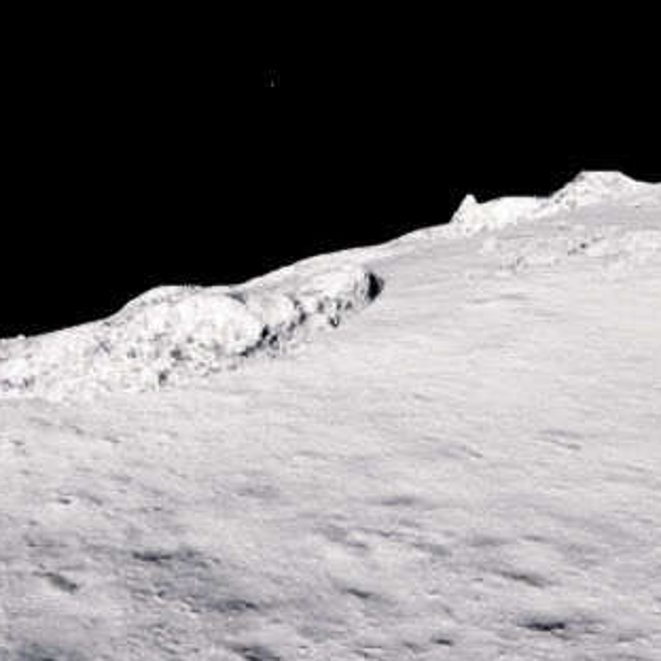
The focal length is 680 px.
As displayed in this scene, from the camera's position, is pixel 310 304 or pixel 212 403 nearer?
pixel 212 403

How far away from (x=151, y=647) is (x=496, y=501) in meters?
6.72

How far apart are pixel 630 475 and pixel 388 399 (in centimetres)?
655

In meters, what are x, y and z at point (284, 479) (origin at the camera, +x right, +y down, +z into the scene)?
(-0.95, 3.07, 13.39)

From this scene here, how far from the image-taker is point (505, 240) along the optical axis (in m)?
33.7

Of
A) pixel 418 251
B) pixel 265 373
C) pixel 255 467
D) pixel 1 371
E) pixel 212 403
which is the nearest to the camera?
pixel 255 467

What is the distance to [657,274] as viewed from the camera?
24529 mm

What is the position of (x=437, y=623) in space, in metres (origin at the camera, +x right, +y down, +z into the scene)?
(1.35, 3.75, 8.28)

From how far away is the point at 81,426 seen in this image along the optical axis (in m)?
18.4

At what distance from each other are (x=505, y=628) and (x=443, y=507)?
3623 millimetres

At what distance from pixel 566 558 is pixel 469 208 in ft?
112

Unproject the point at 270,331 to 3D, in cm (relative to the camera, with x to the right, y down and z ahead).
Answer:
(-204, 17, 2217)

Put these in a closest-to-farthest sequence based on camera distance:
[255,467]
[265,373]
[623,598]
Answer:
[623,598] < [255,467] < [265,373]

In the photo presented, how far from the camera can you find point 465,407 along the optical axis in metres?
16.7

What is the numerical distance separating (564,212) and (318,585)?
34.5m

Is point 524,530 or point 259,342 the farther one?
point 259,342

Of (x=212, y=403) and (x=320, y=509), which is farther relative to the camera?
(x=212, y=403)

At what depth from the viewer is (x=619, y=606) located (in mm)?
8673

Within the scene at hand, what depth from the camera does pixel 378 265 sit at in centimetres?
3306

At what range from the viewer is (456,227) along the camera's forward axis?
140 ft

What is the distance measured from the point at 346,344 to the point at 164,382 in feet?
20.0

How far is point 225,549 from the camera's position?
10.5 meters

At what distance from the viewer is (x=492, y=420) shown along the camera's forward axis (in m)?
15.8
